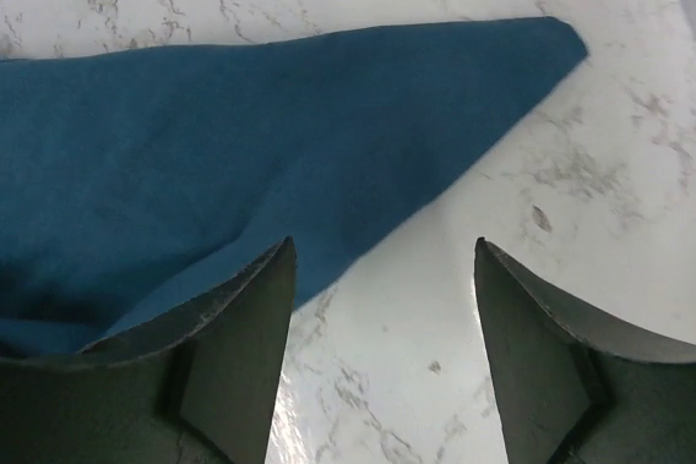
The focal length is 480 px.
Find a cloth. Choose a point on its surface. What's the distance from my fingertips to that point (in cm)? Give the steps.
Where the fingertips would meet: pixel (383, 253), depth ≈ 14.9 cm
Cloth: pixel (159, 165), depth ≈ 20.3 cm
Forward = object depth − fingertip depth = 20.3 − 14.9 = 5.4 cm
Right of the fingertips ≈ -9.6 cm
Down from the fingertips ≈ -2.9 cm
Straight-line distance = √(forward² + right² + down²) = √(5.4² + (-9.6)² + (-2.9)²) = 11.4 cm
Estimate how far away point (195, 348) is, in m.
0.074
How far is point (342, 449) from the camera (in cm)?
20.9
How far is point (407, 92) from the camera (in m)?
0.208
